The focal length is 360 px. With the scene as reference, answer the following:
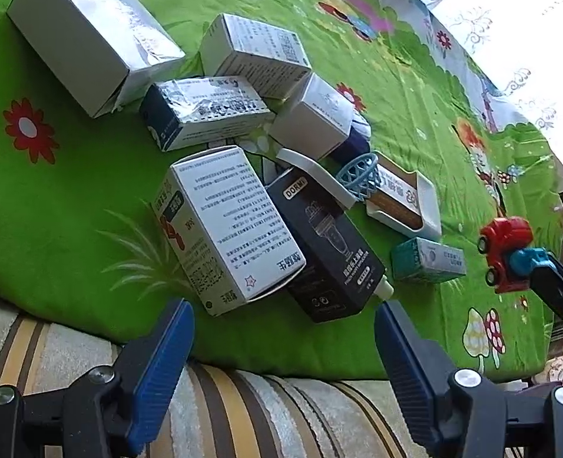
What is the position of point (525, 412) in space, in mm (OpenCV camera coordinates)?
(58, 45, 64)

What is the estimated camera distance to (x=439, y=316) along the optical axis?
29.7cm

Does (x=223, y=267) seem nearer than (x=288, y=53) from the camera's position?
Yes

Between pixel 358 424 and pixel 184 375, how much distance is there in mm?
91

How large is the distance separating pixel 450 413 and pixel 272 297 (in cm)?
14.0

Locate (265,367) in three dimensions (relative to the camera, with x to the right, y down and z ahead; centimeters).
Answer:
(-0.9, 7.5, 18.6)

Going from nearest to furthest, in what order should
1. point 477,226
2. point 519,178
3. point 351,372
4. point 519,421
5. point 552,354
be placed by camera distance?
point 519,421 → point 351,372 → point 477,226 → point 519,178 → point 552,354

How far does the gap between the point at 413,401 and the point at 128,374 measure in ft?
0.232

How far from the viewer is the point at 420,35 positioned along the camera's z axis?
1.796ft

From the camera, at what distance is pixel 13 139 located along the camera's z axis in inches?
5.09

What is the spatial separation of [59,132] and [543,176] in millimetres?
729

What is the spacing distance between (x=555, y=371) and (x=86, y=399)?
2121 mm

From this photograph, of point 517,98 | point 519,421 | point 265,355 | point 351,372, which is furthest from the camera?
point 517,98

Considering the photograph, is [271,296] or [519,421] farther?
[271,296]

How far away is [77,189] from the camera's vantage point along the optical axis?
155 millimetres

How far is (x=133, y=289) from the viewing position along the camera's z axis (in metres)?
0.157

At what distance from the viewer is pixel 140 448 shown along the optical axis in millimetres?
66

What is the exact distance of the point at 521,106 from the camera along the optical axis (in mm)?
786

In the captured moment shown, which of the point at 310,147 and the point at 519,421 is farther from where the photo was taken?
the point at 310,147

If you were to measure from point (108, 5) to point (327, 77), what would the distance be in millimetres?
232

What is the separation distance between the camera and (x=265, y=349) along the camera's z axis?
18.8 centimetres

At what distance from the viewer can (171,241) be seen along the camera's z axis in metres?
0.176

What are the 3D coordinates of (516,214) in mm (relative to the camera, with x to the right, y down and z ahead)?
(416, -21, 547)
